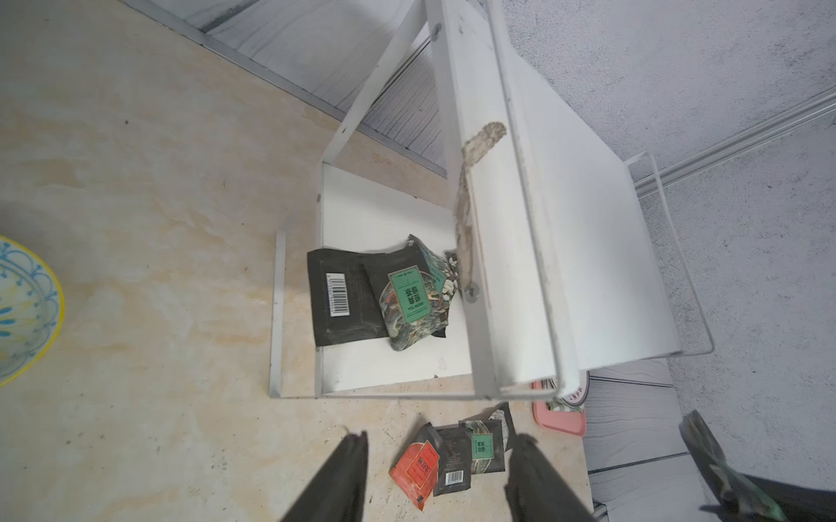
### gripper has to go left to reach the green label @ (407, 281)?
yes

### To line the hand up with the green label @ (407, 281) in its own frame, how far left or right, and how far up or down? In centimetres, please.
left: 2.0 centimetres, then down: 4.7 centimetres

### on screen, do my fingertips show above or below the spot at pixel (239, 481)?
above

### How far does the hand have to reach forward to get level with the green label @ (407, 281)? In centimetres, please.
19.4 centimetres

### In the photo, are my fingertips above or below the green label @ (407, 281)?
below

